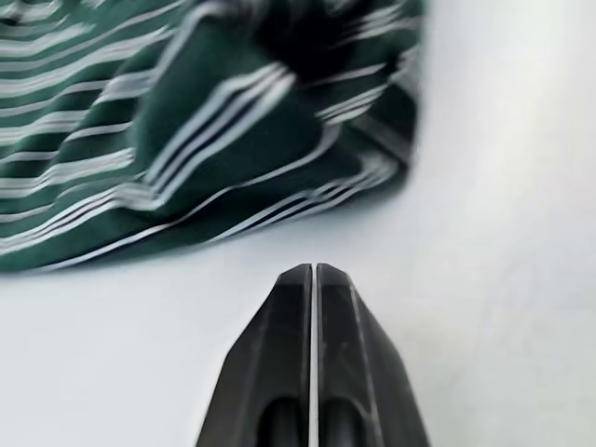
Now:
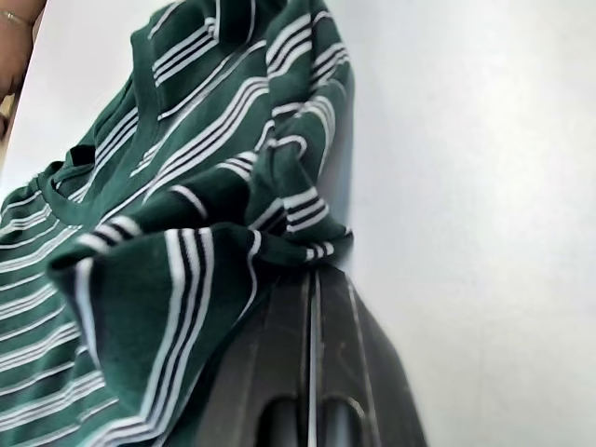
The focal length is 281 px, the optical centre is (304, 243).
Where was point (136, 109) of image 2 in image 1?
out of view
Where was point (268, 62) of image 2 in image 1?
out of view
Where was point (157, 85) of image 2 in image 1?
out of view
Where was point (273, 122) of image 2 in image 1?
out of view
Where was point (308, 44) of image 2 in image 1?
out of view
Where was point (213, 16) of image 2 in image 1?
out of view
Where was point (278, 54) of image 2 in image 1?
out of view
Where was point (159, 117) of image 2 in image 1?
out of view
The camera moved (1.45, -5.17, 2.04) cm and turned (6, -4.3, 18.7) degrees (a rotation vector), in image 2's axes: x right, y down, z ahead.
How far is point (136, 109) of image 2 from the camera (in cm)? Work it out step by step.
Match in image 1: out of view, so can't triangulate
Depth by eye ≈ 17.3 cm
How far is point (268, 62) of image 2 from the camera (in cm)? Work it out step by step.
Match in image 1: out of view, so can't triangulate
Depth by eye ≈ 10.2 cm
